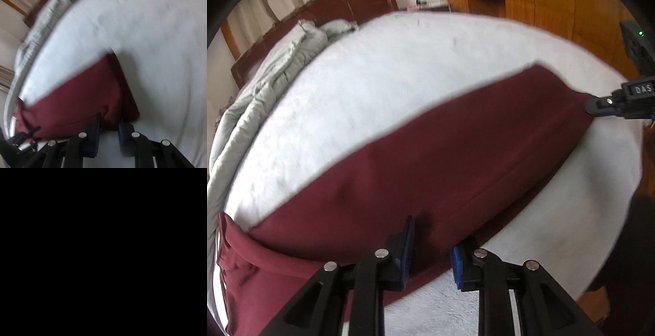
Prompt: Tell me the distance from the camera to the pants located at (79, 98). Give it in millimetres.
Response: 188 mm

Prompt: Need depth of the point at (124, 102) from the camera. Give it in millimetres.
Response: 135 mm

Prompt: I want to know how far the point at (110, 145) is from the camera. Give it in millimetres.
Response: 135 mm

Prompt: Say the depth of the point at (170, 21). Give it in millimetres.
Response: 151 mm

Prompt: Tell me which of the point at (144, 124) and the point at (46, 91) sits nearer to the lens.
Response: the point at (144, 124)

